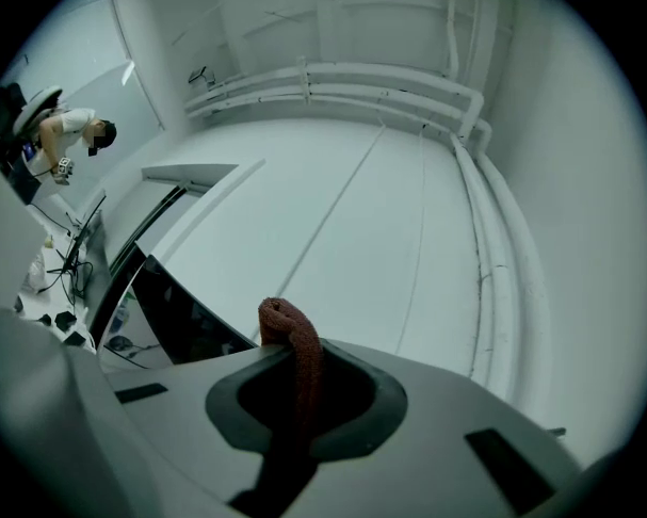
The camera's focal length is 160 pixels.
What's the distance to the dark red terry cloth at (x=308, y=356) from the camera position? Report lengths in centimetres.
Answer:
8.5 centimetres.
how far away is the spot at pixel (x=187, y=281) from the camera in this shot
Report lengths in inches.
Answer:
15.8 inches.
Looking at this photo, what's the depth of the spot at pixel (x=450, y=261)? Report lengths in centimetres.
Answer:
41.8 centimetres.
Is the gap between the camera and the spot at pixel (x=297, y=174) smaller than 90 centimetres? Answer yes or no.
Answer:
Yes.
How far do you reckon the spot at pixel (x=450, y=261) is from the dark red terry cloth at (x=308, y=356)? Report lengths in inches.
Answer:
20.3 inches.
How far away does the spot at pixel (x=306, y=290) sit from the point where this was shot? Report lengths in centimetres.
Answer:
38.8 centimetres.
